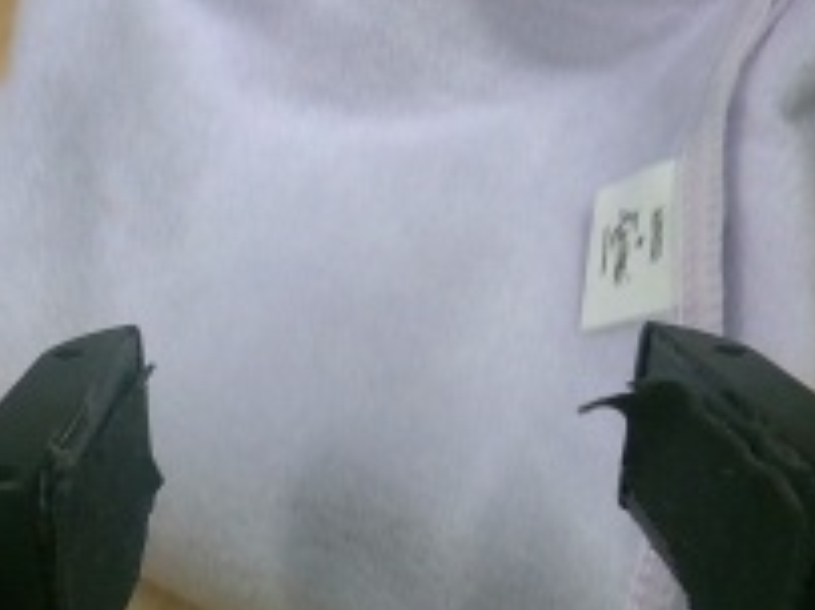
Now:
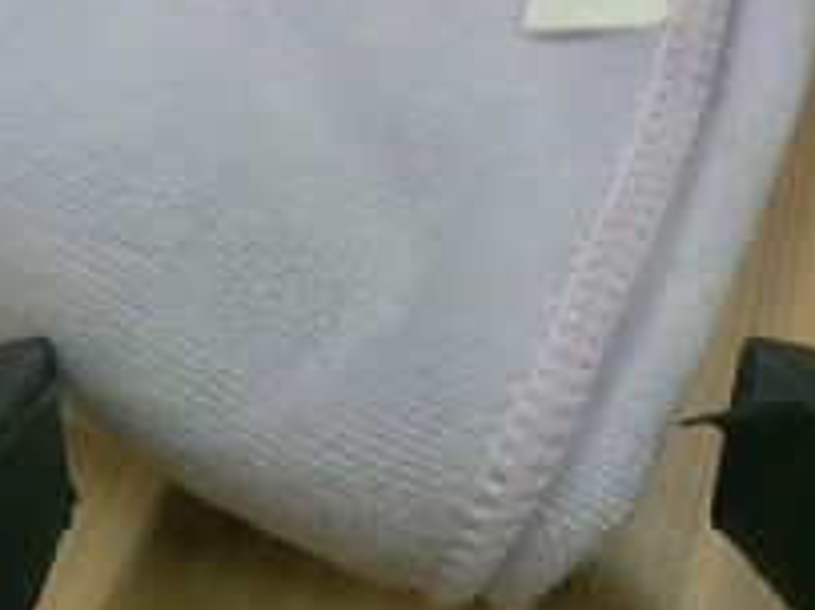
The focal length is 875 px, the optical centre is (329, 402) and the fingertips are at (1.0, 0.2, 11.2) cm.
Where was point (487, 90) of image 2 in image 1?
[559, 383]
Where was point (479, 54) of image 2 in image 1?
[550, 357]
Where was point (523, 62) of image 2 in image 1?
[583, 357]
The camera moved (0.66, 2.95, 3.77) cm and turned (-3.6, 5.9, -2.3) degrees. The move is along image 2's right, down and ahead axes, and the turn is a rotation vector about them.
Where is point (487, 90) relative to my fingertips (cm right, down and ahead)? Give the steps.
Same point in image 1: (559, 383)
Lens distortion: small
Corrected for the turn = (559, 383) rotated by (3.6, -5.9, 2.3) degrees = (467, 336)
Disparity in y = 336 − 90 = 246 px
Pixels from centre = 336 − 402 = -66 px
Depth = (focal length × move down − pixels from centre × move ahead) ÷ disparity = (875 × 2.95 − (-66) × 3.77) ÷ 246 = (2581.25 − (-248.82)) ÷ 246 = 2830.07 ÷ 246 = 11.5 cm
Right of the camera = (x − centre x) × depth ÷ focal length = (487 − 329) × 11.5 ÷ 875 = 2.1 cm
Down from the camera = (y − centre y) × depth ÷ focal length = (90 − 402) × 11.5 ÷ 875 = -4.1 cm
From the fingertips = (right, down, depth) − fingertips = (2.1, -4.1, 11.5) − (1.0, 0.2, 11.2) = (1.1, -4.3, 0.3) cm
Between the fingers? no
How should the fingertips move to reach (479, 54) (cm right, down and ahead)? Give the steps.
Same point in image 1: (550, 357)
Lens distortion: small
Corrected for the turn = (550, 357) rotated by (3.6, -5.9, 2.3) degrees = (460, 310)
Disparity in y = 310 − 54 = 256 px
Pixels from centre = 310 − 402 = -92 px
Depth = (focal length × move down − pixels from centre × move ahead) ÷ disparity = (875 × 2.95 − (-92) × 3.77) ÷ 256 = (2581.25 − (-346.84)) ÷ 256 = 2928.09 ÷ 256 = 11.4 cm
Right of the camera = (x − centre x) × depth ÷ focal length = (479 − 329) × 11.4 ÷ 875 = 2.0 cm
Down from the camera = (y − centre y) × depth ÷ focal length = (54 − 402) × 11.4 ÷ 875 = -4.5 cm
From the fingertips = (right, down, depth) − fingertips = (2.0, -4.5, 11.4) − (1.0, 0.2, 11.2) = (1.0, -4.7, 0.2) cm
Between the fingers? no
